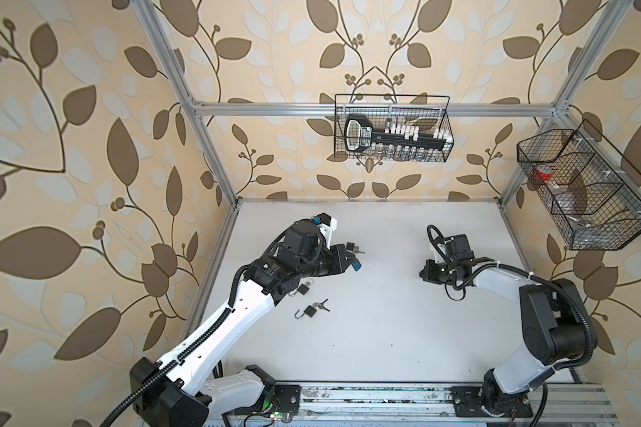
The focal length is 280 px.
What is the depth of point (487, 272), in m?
0.64
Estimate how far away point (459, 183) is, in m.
1.20
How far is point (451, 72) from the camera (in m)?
0.86
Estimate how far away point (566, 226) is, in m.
0.66
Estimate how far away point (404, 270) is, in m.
0.99
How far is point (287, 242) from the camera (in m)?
0.55
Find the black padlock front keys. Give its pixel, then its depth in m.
(310, 311), 0.915 m
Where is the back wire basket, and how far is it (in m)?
(367, 128), 0.840 m
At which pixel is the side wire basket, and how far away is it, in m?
(594, 210), 0.759 m
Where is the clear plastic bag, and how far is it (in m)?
(586, 234), 0.648 m
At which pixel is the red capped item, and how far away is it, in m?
(542, 171), 0.892 m
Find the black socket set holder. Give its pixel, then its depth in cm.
(360, 134), 85.8 cm
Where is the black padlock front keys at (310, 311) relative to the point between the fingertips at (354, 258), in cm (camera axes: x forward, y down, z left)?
18.0, 18.9, 13.9
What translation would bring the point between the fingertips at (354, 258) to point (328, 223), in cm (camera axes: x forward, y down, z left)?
-5.5, -8.8, 6.3
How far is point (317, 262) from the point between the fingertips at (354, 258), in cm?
14.7
